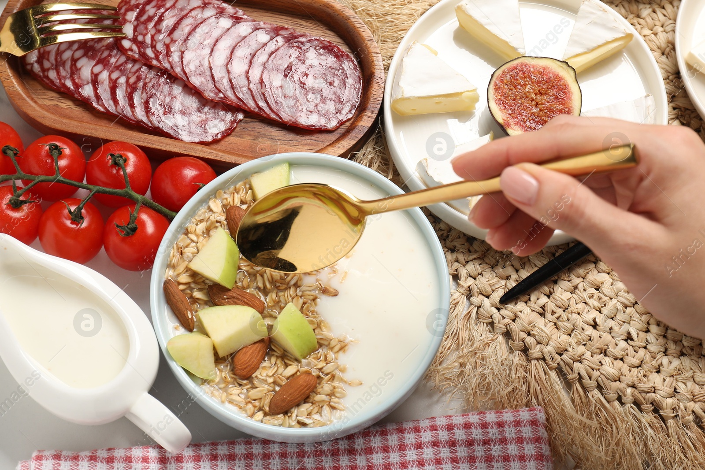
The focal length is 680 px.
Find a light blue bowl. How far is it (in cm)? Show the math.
Pixel: (234, 412)
Opposite edges: (228, 171), (354, 431)
Size in the image = √((354 - 228)² + (431 - 171)²) = 289 px
Real size ≈ 13.2 cm
Depth = focal length · real size / size in the image = 680 · 13.2 / 289 = 31.1 cm
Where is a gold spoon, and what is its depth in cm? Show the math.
Pixel: (343, 215)
Opposite edges: (238, 243), (633, 153)
Size in the image = √((633 - 238)² + (243 - 153)²) = 405 px
Real size ≈ 18.0 cm
Depth = focal length · real size / size in the image = 680 · 18.0 / 405 = 30.2 cm
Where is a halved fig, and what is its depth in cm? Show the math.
Pixel: (532, 93)
Opposite edges: (488, 103), (577, 82)
Size in the image = √((577 - 488)² + (103 - 82)²) = 91 px
Real size ≈ 5.0 cm
Depth = focal length · real size / size in the image = 680 · 5.0 / 91 = 37.4 cm
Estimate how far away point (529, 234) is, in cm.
32.9
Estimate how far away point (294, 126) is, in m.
0.381
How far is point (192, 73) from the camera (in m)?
0.371
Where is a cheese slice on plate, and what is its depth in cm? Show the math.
Pixel: (431, 85)
Opposite edges: (401, 74), (476, 102)
Size in the image = √((476 - 401)² + (102 - 74)²) = 80 px
Real size ≈ 4.3 cm
Depth = focal length · real size / size in the image = 680 · 4.3 / 80 = 36.5 cm
